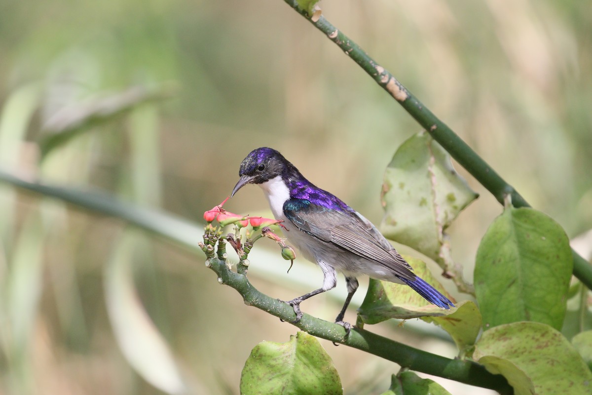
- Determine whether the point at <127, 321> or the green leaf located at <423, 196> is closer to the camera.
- The green leaf located at <423, 196>, I think.
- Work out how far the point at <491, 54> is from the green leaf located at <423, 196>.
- Around 0.273 m, point to point.
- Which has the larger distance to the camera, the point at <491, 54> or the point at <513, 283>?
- My answer is the point at <491, 54>.
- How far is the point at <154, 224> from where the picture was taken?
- It's about 0.581 m away.
